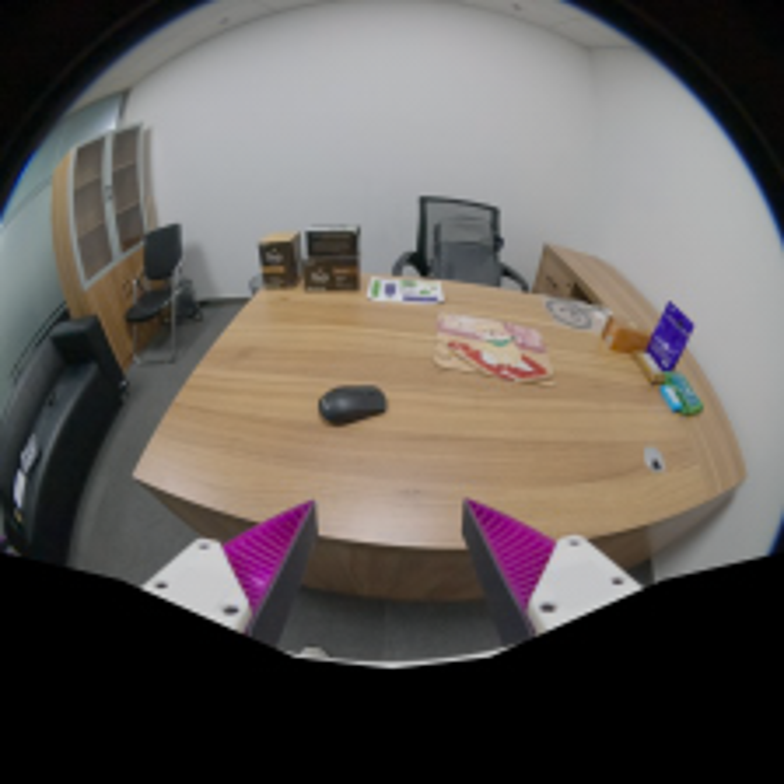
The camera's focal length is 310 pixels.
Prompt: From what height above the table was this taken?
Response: Approx. 14.7 in

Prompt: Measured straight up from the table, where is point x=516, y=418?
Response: Approx. 0.0 in

